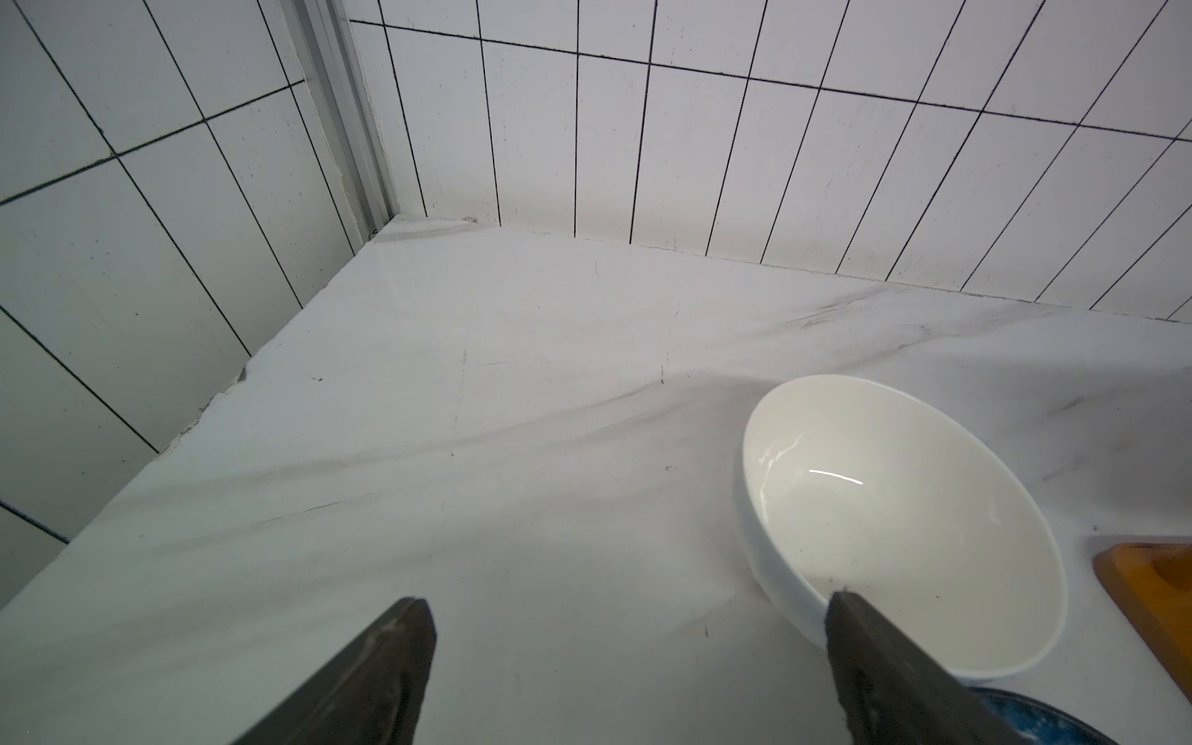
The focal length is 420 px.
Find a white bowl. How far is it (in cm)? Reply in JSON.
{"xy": [879, 503], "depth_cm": 20.5}
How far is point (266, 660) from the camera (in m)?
0.158
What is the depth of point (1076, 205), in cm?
35.7
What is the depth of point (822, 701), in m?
0.167
